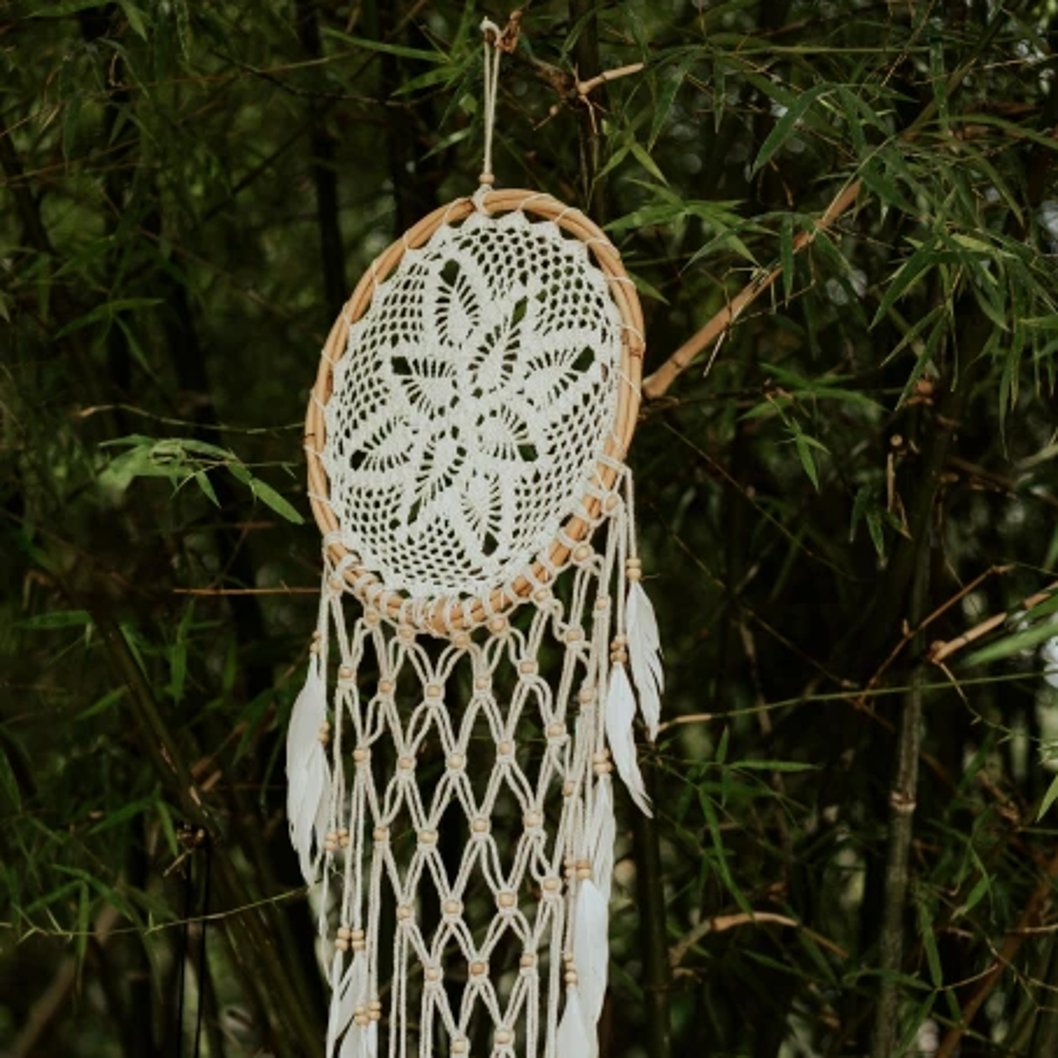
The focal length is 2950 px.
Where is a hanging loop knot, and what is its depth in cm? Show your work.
Location: (490, 89)
Edge pixels: (478, 206), (513, 12)
Span in pixels = sqrt((513 - 478)**2 + (206 - 12)**2) = 197 px
Physical span ~ 13.8 cm
Depth = focal length * physical span / span in pixels = 2950 * 13.8 / 197 = 206.6 cm
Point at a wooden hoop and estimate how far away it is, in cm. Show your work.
Location: (614, 441)
Edge pixels: (399, 614), (553, 199)
Span in pixels = sqrt((553 - 399)**2 + (614 - 199)**2) = 443 px
Physical span ~ 30.3 cm
Depth = focal length * physical span / span in pixels = 2950 * 30.3 / 443 = 201.8 cm
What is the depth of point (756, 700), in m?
2.728
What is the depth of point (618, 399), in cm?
198.9
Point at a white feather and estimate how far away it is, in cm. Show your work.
Location: (308, 770)
Edge pixels: (306, 879), (313, 658)
Span in pixels = sqrt((313 - 306)**2 + (879 - 658)**2) = 221 px
Physical span ~ 15.7 cm
Depth = focal length * physical span / span in pixels = 2950 * 15.7 / 221 = 209.6 cm
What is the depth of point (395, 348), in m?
2.104
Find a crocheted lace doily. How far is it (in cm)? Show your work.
Location: (471, 404)
Edge pixels: (401, 590), (541, 222)
Span in pixels = sqrt((541 - 401)**2 + (590 - 222)**2) = 394 px
Physical span ~ 27.5 cm
Depth = focal length * physical span / span in pixels = 2950 * 27.5 / 394 = 205.9 cm
